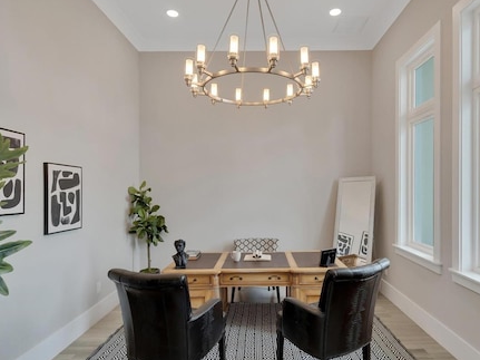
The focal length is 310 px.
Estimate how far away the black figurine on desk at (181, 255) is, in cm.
303.8
